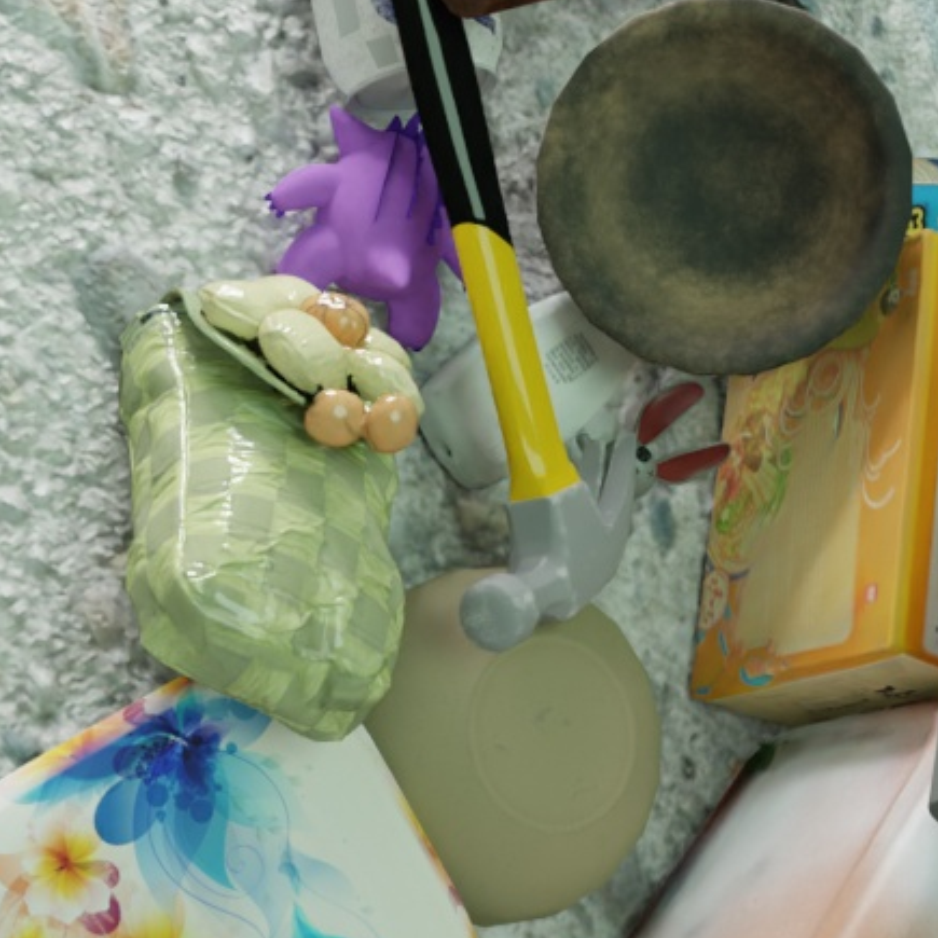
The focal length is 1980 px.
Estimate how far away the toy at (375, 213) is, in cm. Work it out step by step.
Edges: (413, 117), (412, 351)
True span ≈ 9.9 cm
Span in the image = sqrt((413 - 412)^2 + (351 - 117)^2) = 234 px
Distance = focal length * true span / span in the image = 1980 * 9.9 / 234 = 83.8 cm
